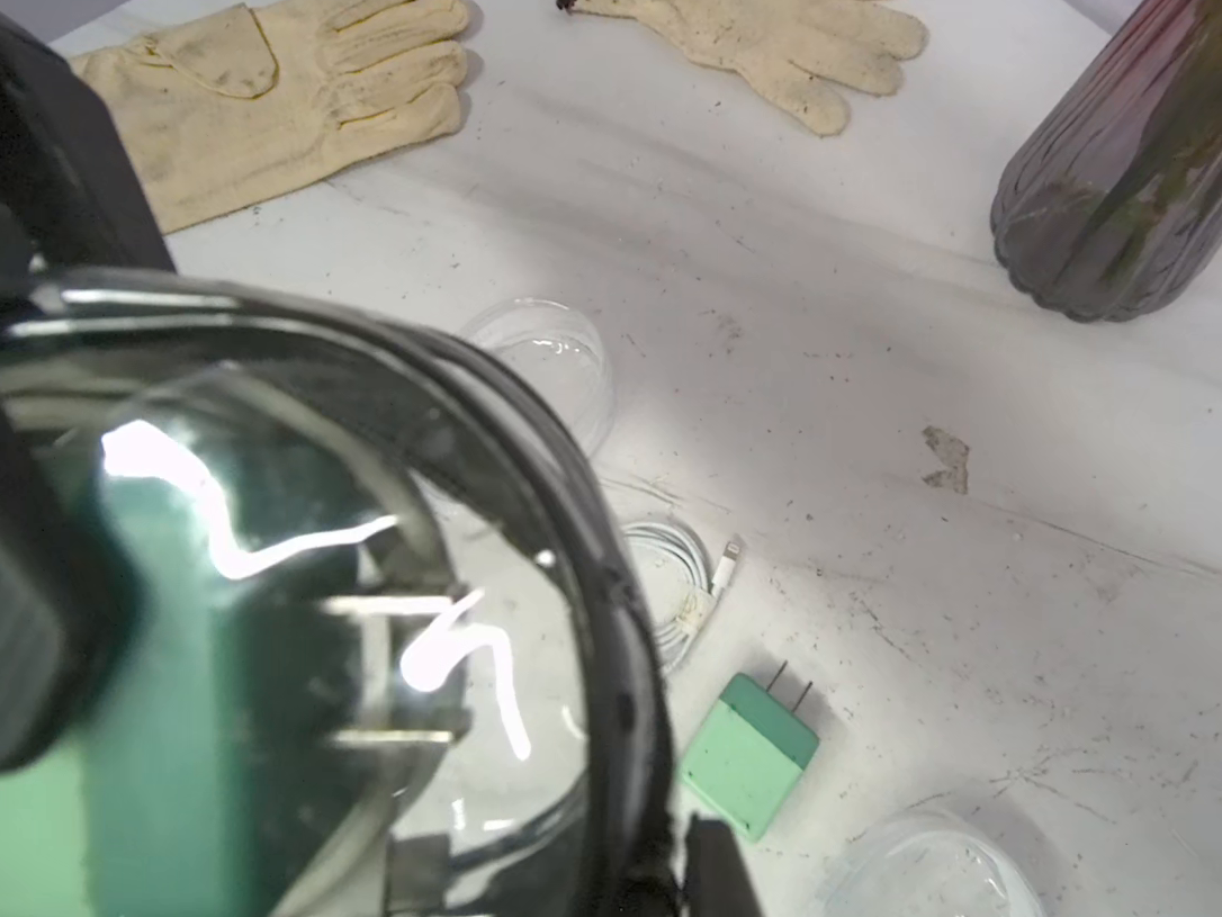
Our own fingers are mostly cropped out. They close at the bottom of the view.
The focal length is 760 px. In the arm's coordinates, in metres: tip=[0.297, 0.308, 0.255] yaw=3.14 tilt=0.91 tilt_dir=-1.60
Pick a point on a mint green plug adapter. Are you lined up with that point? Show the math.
Mint green plug adapter: at (753, 748)
Going straight down, the gripper lands at: (672, 868)
Error right in the picture: about 0.038 m
Error up in the picture: about 0.030 m
Picture right, in the arm's axes = (cos(yaw), sin(yaw)) = (cos(3.14), sin(3.14)) = (-1.000, 0.002)
Picture up, in the arm's axes = (-sin(yaw), cos(yaw)) = (-0.002, -1.000)
Move = error right * picture right + error up * picture up = 0.038 * (-1.000, 0.002) + 0.030 * (-0.002, -1.000) = (-0.038, -0.030) m
Target = tip + move = (0.297, 0.308) + (-0.038, -0.030) = (0.259, 0.278) m
Length of the move = sqrt((-0.038)^2 + (-0.030)^2) = 0.048 m
Lined up (within 0.02 m)? 0.048 >= 0.02, so no
